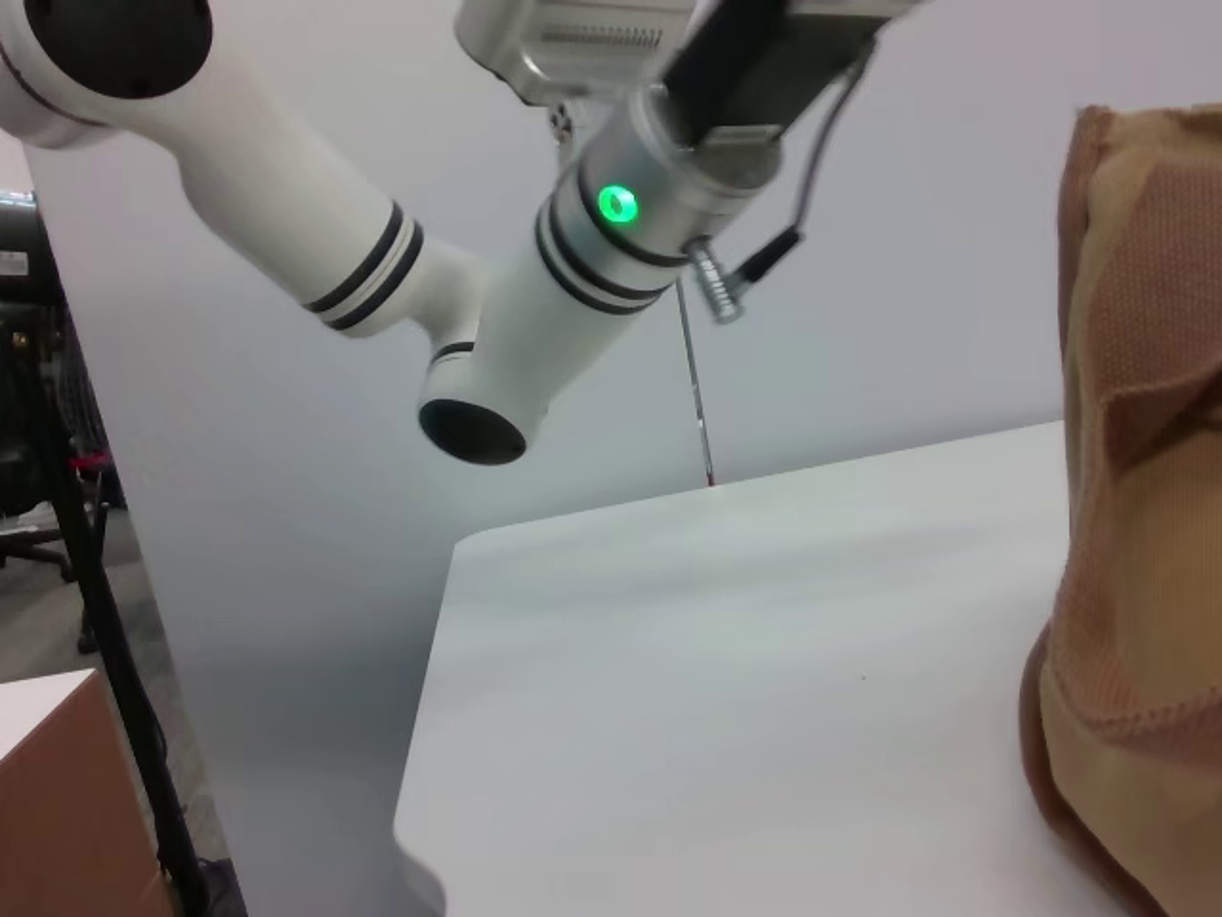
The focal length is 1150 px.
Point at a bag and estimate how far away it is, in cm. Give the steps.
Position in the image: (1138, 535)
Opposite edges: (1121, 113), (1121, 868)
Span in pixels = 868 - 113 = 755 px
Real span ~ 24.3 cm
Distance from the camera = focal length * real span / span in pixels = 1150 * 24.3 / 755 = 37.0 cm
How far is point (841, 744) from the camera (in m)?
0.486
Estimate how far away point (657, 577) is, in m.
0.698
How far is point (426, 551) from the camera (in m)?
0.850
